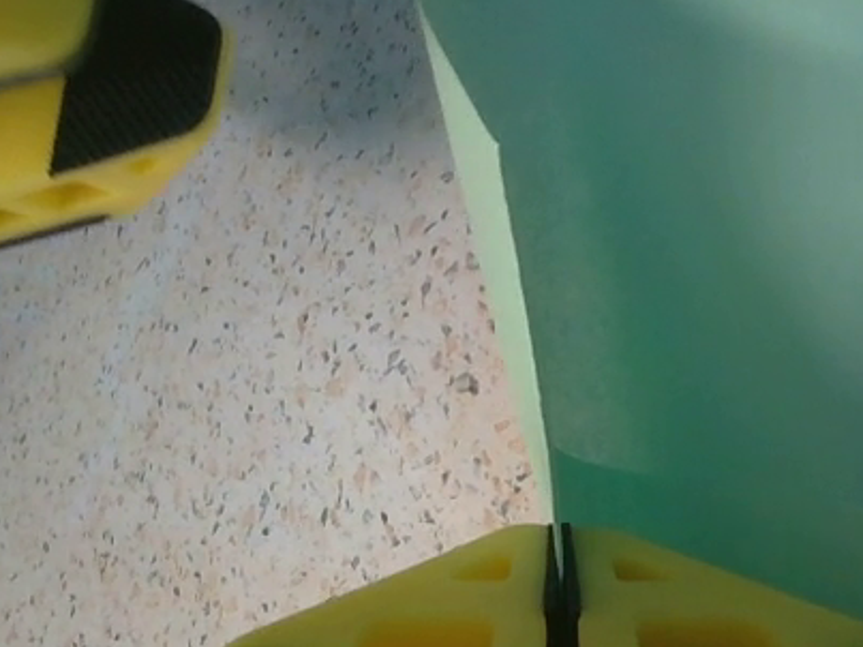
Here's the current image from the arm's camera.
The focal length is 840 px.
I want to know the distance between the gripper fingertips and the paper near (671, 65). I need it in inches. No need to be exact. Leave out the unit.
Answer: 3
